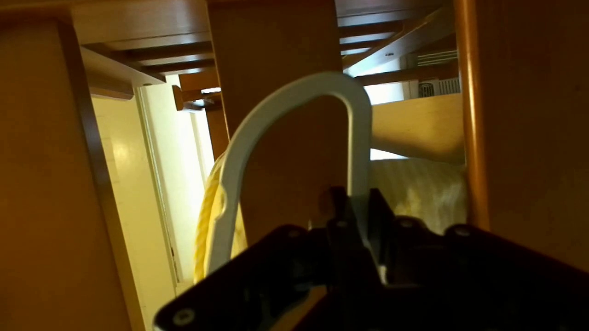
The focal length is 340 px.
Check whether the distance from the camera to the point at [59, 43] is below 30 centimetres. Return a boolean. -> True
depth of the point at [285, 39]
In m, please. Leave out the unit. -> 0.195
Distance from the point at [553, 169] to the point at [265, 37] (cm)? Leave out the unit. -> 20.5
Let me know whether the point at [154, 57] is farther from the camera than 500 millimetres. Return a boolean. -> False
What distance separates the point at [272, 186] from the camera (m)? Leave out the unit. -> 0.199
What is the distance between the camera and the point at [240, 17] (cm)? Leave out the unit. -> 19.1
